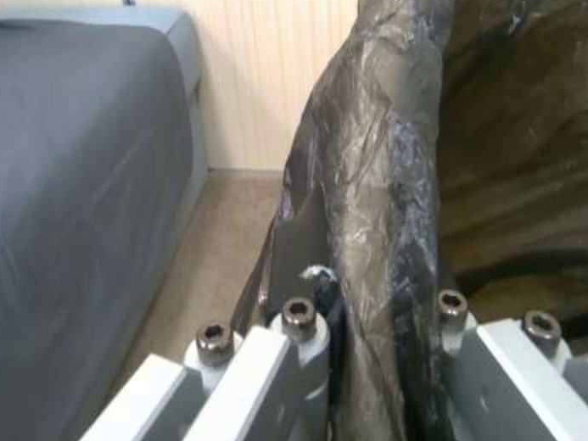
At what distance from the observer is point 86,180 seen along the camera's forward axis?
1.527ft

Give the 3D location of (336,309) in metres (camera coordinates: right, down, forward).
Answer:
(0.011, 0.017, 0.109)

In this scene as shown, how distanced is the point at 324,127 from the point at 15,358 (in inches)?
14.21

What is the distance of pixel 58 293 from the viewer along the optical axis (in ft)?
1.380

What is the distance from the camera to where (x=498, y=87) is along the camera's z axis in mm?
199

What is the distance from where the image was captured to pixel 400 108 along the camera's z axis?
12.0cm

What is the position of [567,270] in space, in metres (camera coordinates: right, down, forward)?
(0.143, 0.019, 0.220)

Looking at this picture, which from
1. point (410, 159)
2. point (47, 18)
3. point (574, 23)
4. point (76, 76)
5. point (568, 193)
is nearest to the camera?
point (410, 159)

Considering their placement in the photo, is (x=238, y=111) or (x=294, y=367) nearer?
(x=294, y=367)

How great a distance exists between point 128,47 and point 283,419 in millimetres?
636

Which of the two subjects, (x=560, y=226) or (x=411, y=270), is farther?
(x=560, y=226)

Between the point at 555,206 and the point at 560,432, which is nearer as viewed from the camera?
the point at 560,432

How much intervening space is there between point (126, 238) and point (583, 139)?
0.489 m

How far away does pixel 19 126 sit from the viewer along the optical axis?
0.480 metres

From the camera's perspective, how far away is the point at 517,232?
22.4 cm

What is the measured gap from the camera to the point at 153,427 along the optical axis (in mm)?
78

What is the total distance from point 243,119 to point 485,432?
81.5 cm

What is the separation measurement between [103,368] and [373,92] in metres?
0.491

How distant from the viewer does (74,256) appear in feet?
1.455

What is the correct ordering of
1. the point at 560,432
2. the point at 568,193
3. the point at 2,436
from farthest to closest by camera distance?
the point at 2,436 → the point at 568,193 → the point at 560,432

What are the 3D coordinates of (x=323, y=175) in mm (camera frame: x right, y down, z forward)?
(10, -11, 138)

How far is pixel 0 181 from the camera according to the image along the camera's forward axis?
40.6cm

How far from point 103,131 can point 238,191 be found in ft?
1.344
